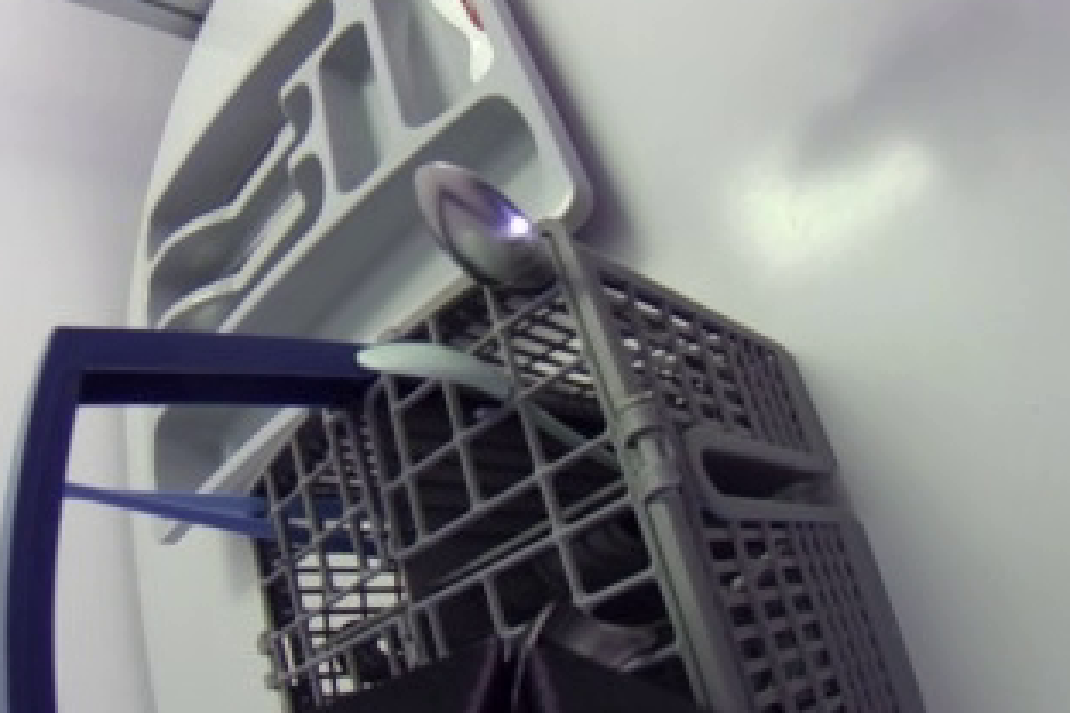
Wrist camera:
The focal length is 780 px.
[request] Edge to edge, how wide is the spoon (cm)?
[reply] 1.8 cm.
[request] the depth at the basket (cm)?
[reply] 18.0 cm.
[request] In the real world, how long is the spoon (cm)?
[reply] 3.7 cm.
